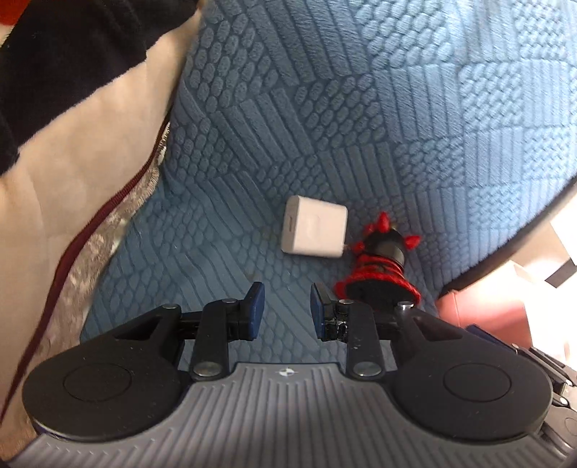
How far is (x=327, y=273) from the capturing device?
0.259 m

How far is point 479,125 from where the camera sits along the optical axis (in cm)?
16.1

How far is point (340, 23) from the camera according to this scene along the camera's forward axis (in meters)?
0.127

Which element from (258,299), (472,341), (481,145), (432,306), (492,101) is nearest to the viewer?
(472,341)

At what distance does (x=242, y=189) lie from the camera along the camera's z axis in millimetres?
238

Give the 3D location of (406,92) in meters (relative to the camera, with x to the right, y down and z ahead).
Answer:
(0.081, -0.093, 0.158)

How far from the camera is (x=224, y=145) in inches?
7.90

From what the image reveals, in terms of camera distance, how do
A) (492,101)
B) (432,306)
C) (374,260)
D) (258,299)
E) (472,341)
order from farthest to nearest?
(432,306) → (374,260) → (492,101) → (258,299) → (472,341)

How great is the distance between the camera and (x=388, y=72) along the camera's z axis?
0.488ft

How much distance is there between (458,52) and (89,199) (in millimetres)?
242

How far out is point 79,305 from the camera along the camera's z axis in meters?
0.129

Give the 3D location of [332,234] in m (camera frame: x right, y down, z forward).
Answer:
(0.041, 0.007, 0.246)

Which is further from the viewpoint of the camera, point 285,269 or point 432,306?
point 432,306

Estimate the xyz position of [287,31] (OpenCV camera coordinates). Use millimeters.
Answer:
(0, -120, 134)

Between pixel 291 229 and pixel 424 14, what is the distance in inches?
7.98

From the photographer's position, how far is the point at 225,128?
0.612 feet

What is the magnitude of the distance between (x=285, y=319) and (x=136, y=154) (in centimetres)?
16.8

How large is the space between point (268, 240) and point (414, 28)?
0.210 meters

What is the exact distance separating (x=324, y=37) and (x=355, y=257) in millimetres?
205

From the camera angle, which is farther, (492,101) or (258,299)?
(492,101)

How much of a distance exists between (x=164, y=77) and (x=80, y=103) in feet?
0.230

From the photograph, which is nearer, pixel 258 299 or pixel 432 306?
pixel 258 299

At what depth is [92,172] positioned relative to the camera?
10.9 centimetres
